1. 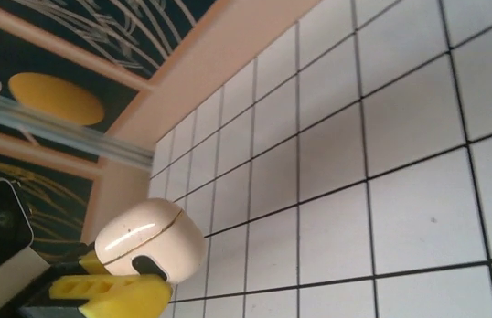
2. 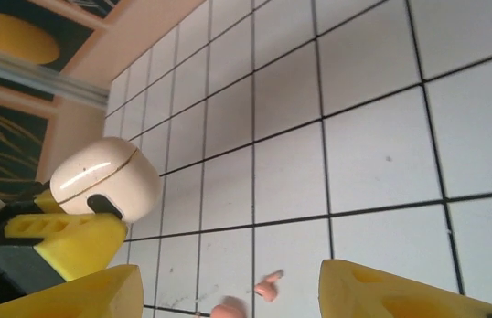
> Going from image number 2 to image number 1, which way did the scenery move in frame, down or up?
Down
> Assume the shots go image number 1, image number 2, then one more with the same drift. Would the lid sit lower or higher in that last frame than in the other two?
Higher
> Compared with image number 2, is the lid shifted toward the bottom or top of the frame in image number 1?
Bottom
